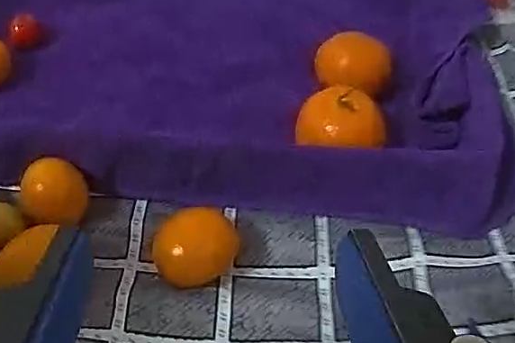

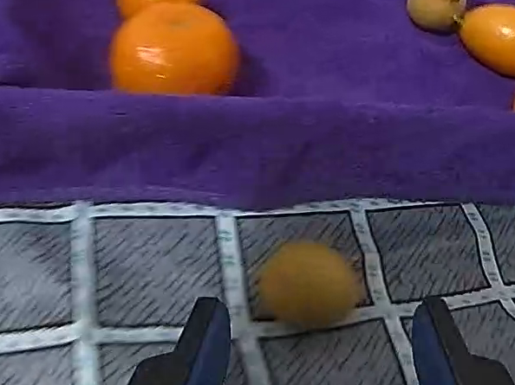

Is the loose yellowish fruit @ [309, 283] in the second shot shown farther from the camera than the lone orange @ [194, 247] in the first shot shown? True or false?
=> False
